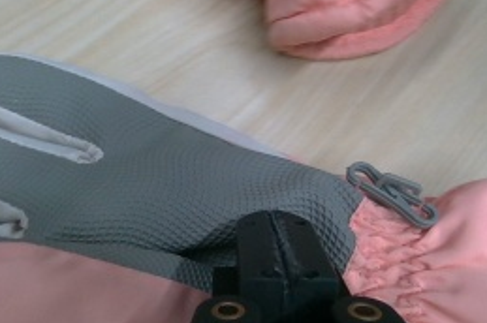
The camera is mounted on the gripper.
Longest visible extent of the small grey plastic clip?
About 3.2cm.
